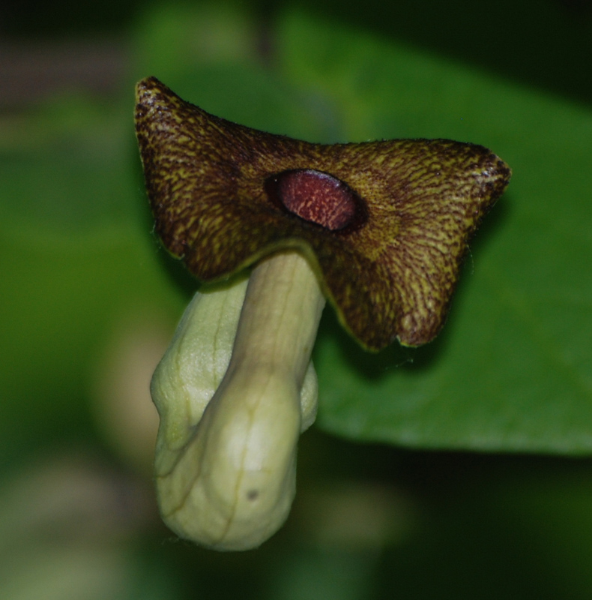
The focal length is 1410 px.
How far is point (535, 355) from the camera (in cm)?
11.1
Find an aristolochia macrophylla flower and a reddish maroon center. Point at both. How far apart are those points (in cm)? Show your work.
Aristolochia macrophylla flower: at (318, 209), depth ≈ 9.1 cm
Reddish maroon center: at (317, 197), depth ≈ 9.2 cm
Difference in the image plane ≈ 0.1 cm
Depth difference = 9.2 - 9.1 = 0.1 cm
Straight-line distance = √(difference in the image plane² + depth difference²) = √(0.1² + 0.1²) = 0.1 cm
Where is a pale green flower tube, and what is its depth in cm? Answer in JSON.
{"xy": [238, 406], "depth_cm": 8.2}
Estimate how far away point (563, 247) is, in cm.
11.6
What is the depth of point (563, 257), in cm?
11.5
